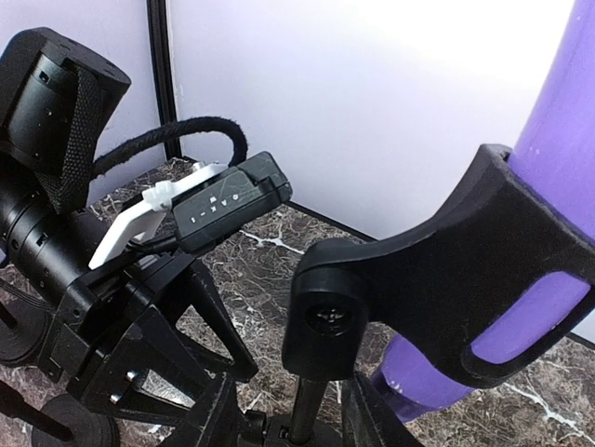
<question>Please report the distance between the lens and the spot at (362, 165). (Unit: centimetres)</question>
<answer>Looks like 47.4 centimetres.</answer>
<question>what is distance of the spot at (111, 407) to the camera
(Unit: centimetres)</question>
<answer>I'd say 11.9 centimetres.</answer>
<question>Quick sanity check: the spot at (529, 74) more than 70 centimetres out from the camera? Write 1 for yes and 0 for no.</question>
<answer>0</answer>
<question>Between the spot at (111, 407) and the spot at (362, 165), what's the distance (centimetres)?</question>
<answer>~44.3 centimetres</answer>
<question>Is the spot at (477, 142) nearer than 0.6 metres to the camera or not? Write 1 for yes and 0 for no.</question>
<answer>1</answer>
